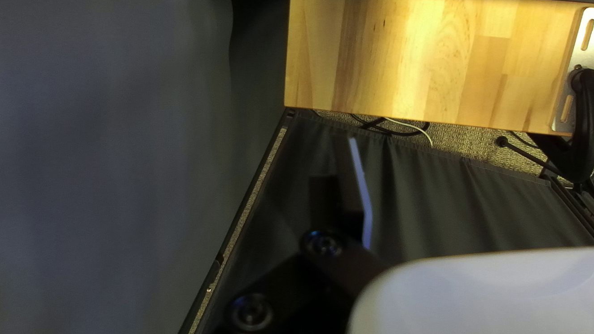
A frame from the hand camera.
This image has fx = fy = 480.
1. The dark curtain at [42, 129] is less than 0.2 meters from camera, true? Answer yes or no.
No.
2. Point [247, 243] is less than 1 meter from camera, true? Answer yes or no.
Yes.
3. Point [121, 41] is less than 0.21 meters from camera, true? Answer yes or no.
No.
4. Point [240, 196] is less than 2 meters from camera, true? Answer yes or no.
Yes.
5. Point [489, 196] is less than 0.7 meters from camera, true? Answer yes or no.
No.
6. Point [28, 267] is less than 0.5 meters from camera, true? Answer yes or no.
Yes.
